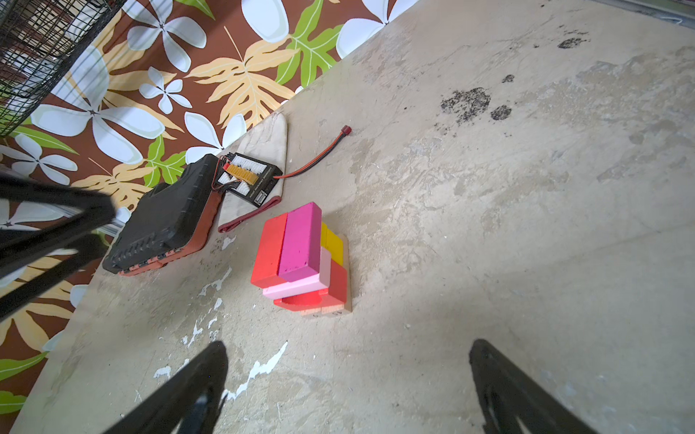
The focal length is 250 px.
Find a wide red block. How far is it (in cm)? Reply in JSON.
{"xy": [264, 276], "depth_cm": 19.7}
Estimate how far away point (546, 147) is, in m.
0.209
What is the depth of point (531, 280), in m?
0.169
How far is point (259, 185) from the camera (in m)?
0.385
